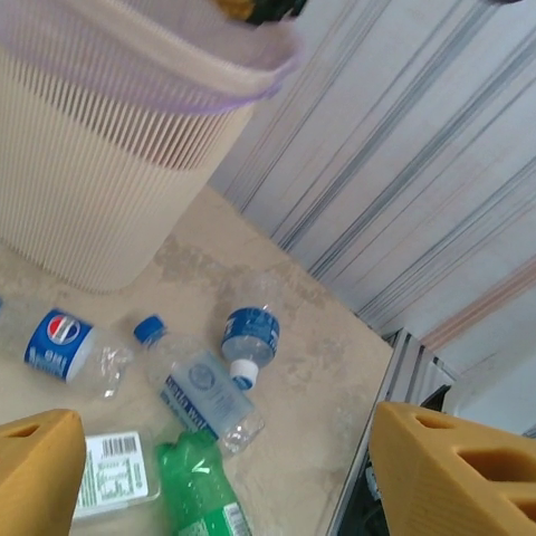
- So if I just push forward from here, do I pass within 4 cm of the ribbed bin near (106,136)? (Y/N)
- N
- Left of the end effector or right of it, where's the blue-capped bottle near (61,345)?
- The answer is left.
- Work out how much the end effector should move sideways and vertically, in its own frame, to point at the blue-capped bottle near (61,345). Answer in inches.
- You'd move 5.5 in to the left and 6.2 in down.
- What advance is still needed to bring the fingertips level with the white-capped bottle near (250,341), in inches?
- Approx. 13.2 in.
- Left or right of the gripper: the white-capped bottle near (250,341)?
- Looks like right.
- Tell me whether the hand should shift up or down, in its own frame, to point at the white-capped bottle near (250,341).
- Shift down.
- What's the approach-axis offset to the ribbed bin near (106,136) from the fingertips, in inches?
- Estimated 11.5 in.
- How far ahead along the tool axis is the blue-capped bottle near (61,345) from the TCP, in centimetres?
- 23.9 cm along the approach axis.
